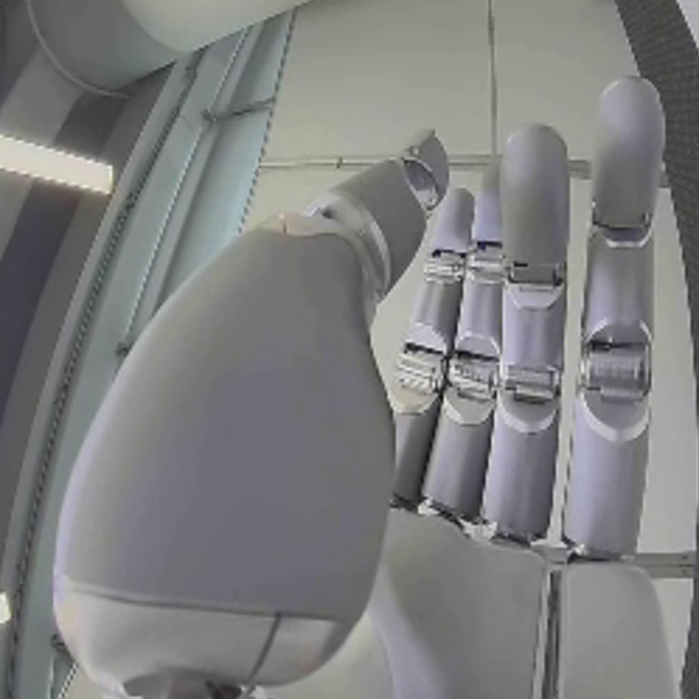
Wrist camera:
Do you think pixel 498,80 or pixel 220,71 is closer to the camera?
Pixel 498,80 is closer to the camera.

